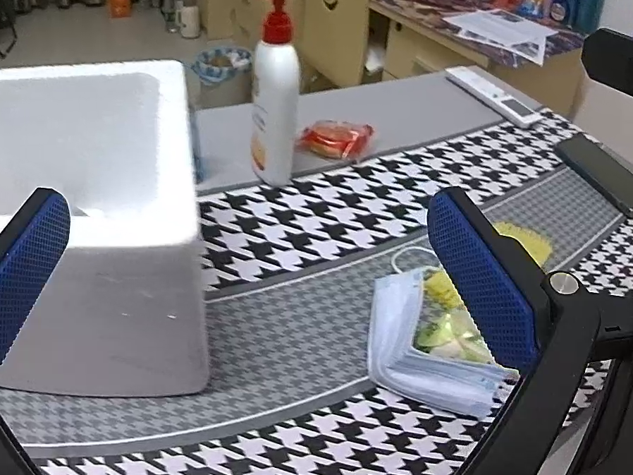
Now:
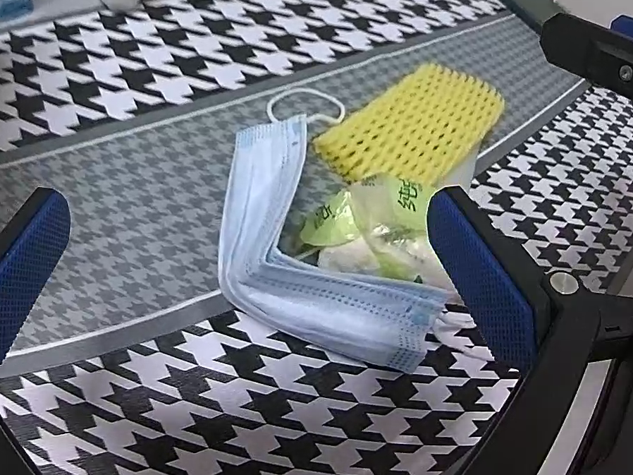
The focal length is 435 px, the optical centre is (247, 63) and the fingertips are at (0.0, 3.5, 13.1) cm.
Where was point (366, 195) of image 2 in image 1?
[459, 315]
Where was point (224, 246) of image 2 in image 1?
[372, 350]
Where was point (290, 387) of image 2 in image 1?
[410, 430]
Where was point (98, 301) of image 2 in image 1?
[290, 386]
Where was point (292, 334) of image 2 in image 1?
[412, 398]
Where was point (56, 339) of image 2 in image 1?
[263, 410]
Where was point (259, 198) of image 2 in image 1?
[393, 321]
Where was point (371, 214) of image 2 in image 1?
[462, 325]
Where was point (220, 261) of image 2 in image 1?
[369, 359]
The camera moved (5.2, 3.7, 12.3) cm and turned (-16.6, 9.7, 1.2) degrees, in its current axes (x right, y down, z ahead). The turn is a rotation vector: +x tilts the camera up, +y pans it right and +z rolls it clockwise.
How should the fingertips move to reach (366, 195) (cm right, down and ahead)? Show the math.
In image 1: (459, 315)
Lens distortion: too large to triangulate
Estimated depth ~ 17.0 cm
Right of the camera ~ 4.9 cm
Down from the camera ~ 5.4 cm
From the fingertips = (right, down, depth) - fingertips = (4.9, 5.4, 17.0) - (0.0, 3.5, 13.1) = (4.9, 1.9, 3.9) cm
Between the fingers? no
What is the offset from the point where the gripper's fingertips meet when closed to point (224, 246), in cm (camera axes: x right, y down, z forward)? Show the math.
In image 1: (372, 350)
Lens distortion: too large to triangulate
Estimated depth ~ 17.7 cm
Right of the camera ~ -1.0 cm
Down from the camera ~ 7.9 cm
From the fingertips = (right, down, depth) - fingertips = (-1.0, 7.9, 17.7) - (0.0, 3.5, 13.1) = (-1.0, 4.4, 4.6) cm
Between the fingers? no
